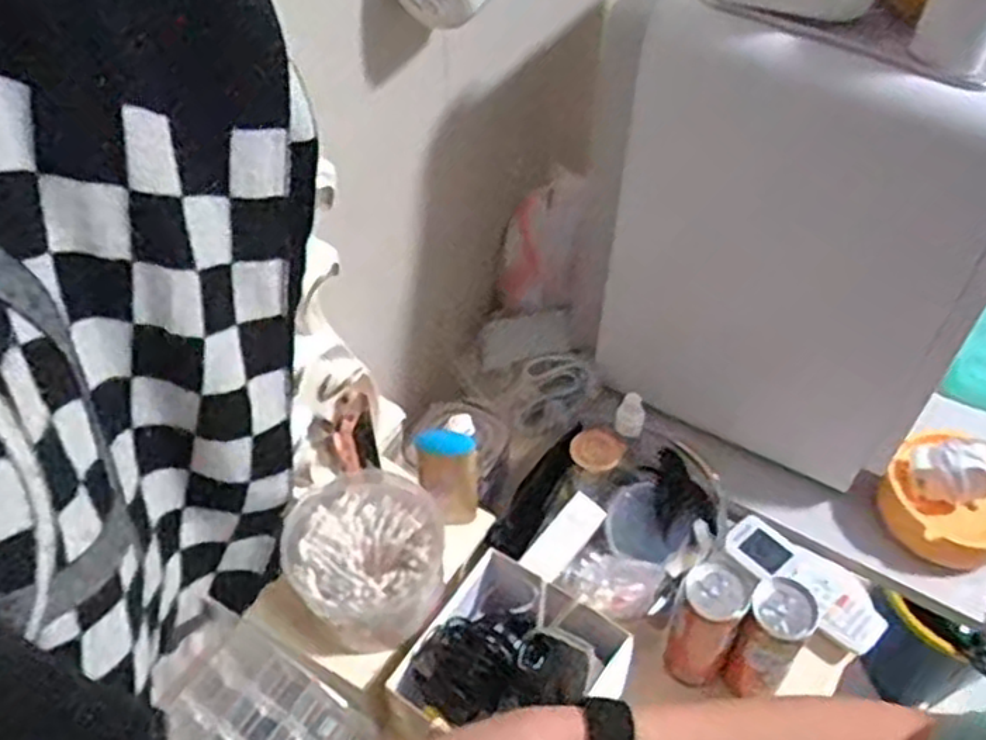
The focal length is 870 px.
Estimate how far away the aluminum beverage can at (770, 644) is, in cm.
71.4
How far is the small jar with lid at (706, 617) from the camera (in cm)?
72.3
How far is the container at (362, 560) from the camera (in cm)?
66.9
